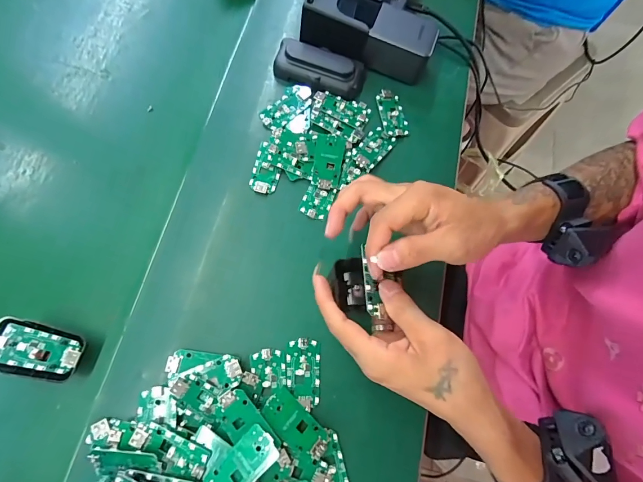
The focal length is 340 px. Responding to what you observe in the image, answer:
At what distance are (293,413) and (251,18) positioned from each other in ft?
1.556

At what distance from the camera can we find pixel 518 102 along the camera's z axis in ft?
2.360

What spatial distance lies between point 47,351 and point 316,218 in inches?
10.84

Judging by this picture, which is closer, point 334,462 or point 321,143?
point 334,462

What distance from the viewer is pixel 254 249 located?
0.367m

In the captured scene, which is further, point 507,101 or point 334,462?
point 507,101

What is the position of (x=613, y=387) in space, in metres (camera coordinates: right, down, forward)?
(0.244, 0.122, 0.285)

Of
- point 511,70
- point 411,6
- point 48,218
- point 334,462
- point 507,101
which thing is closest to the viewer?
point 334,462

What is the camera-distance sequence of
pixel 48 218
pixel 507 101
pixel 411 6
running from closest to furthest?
pixel 411 6, pixel 48 218, pixel 507 101

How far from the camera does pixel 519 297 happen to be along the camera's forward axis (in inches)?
15.84

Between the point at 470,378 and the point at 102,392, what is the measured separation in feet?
1.035

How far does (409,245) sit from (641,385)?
0.200 metres

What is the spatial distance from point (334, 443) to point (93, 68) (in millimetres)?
506

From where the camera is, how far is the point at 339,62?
1.313 ft

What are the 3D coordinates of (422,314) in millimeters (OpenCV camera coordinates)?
(76, 56, 257)

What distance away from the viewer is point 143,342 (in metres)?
0.327

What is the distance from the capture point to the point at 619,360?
282 mm

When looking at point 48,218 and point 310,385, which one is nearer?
point 310,385

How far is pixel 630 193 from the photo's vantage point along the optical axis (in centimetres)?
33.1

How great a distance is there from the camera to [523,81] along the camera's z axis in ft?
2.187

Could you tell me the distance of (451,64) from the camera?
1.478 feet

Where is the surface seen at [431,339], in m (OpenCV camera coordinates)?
(0.079, 0.071, 0.245)

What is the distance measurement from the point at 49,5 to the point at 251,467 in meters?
0.608
